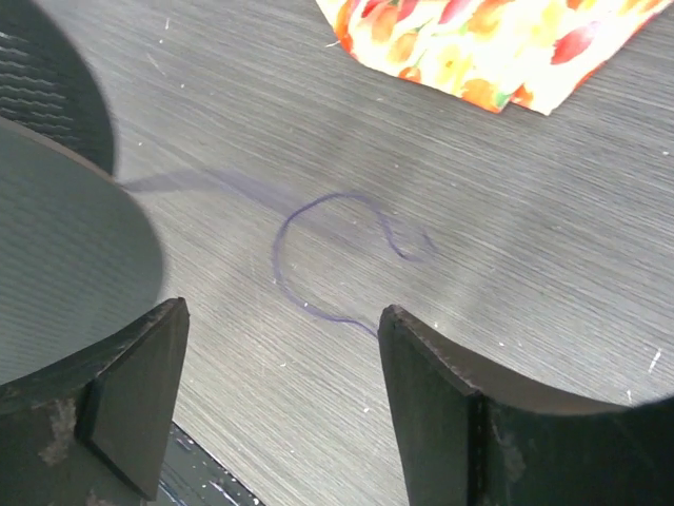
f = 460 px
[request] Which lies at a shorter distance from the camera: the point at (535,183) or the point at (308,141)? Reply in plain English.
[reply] Of the point at (535,183) and the point at (308,141), the camera is closer to the point at (535,183).
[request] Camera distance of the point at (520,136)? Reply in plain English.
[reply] Seen from the camera, the point at (520,136) lies at a depth of 32 cm.
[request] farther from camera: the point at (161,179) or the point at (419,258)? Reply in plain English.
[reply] Between the point at (161,179) and the point at (419,258), the greater distance from the camera belongs to the point at (161,179).
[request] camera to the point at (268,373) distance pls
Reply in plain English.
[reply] In camera coordinates, the point at (268,373) has a depth of 39 cm.
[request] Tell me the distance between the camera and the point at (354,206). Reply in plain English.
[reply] The camera sees the point at (354,206) at a depth of 36 cm.
